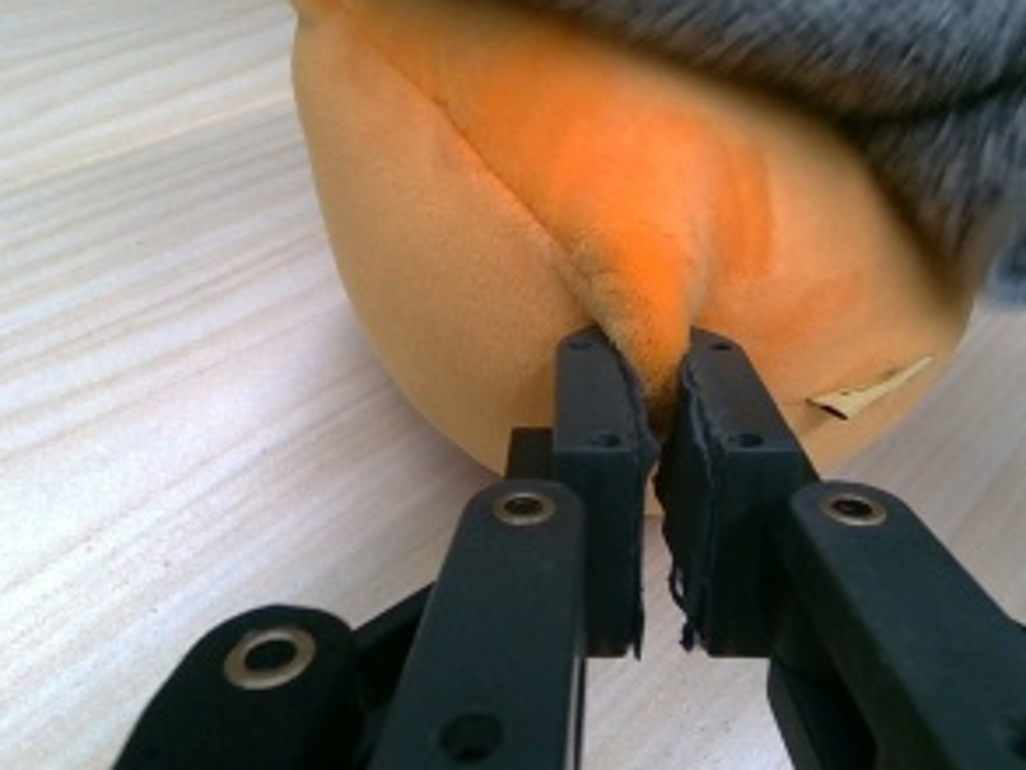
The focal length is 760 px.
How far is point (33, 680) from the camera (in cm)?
13.2
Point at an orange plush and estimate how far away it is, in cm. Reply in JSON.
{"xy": [569, 187], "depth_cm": 11.3}
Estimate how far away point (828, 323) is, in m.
0.11
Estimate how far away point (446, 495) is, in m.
0.17
